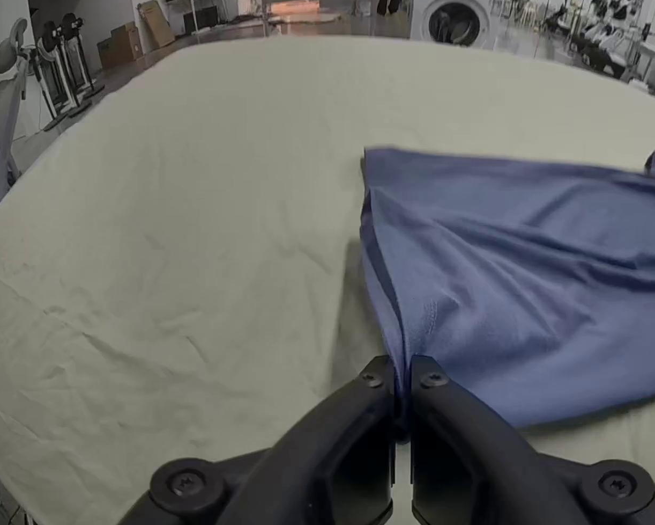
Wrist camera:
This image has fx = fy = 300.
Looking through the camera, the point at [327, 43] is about 723 millimeters away.
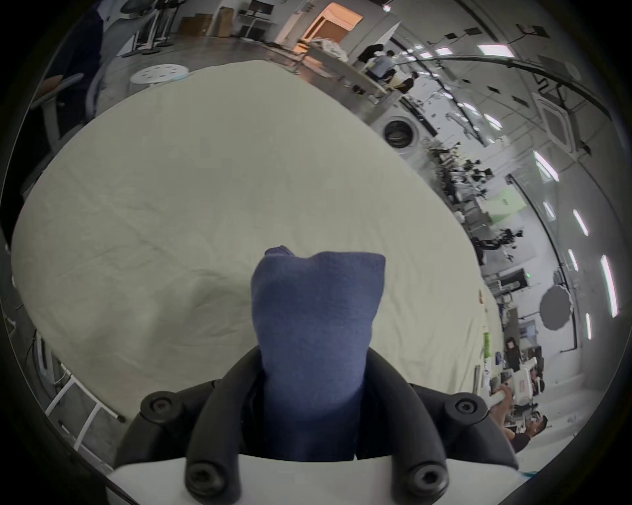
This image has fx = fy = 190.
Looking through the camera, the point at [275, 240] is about 289 millimeters away.
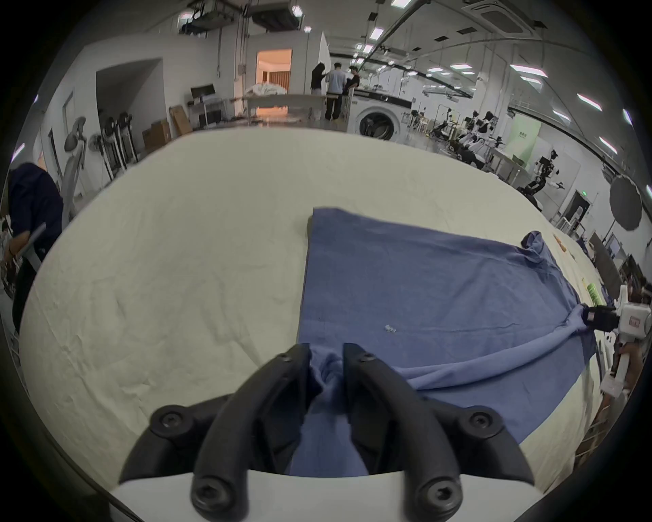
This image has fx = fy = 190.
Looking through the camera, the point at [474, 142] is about 3145 millimeters away.
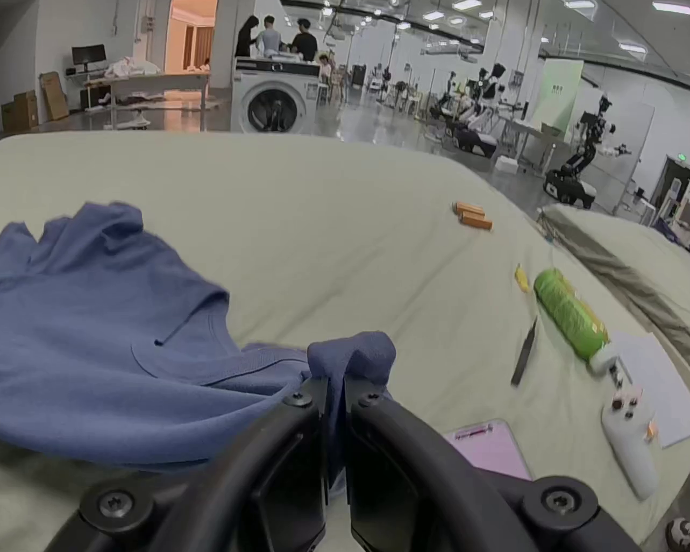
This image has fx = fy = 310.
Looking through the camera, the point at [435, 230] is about 538 millimeters away.
